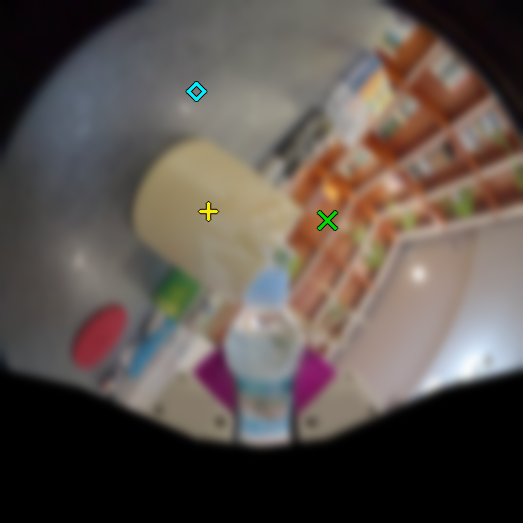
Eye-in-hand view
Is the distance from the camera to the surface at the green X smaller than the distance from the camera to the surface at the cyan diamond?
no

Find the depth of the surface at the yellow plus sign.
4.0 inches

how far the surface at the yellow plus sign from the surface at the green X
100.8 inches

